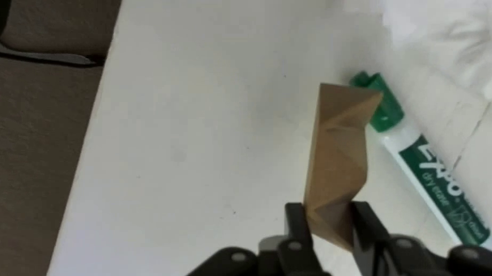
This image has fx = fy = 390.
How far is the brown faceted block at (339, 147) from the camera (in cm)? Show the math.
Physical size: about 6.2 cm
Edge pixels: (323, 239), (351, 87)
Size in the image = sqrt((351 - 323)^2 + (239 - 87)^2) = 155 px
Depth = focal length * physical size / size in the image = 390 * 6.2 / 155 = 15.6 cm
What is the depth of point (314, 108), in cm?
19.5
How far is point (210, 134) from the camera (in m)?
0.200
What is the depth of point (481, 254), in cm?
11.8
